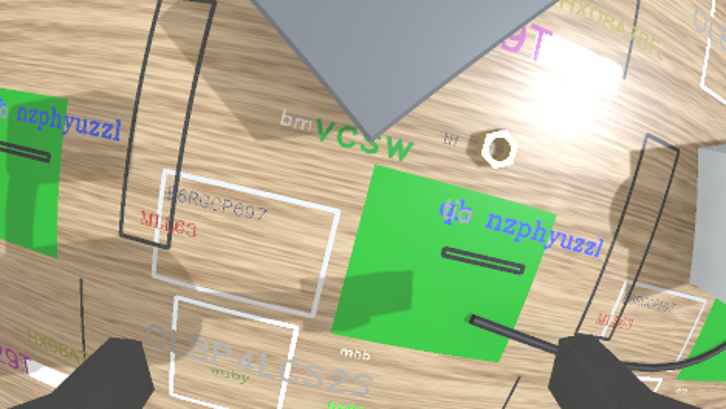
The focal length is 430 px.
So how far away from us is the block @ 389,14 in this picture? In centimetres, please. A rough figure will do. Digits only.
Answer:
9
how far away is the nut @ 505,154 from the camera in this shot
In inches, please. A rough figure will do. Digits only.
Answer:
6
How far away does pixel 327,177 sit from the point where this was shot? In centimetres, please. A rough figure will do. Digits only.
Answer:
15
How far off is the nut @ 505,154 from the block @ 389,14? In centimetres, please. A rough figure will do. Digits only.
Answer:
8
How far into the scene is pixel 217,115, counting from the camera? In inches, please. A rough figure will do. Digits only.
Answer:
6
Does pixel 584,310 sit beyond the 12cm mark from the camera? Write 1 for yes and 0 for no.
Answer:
1
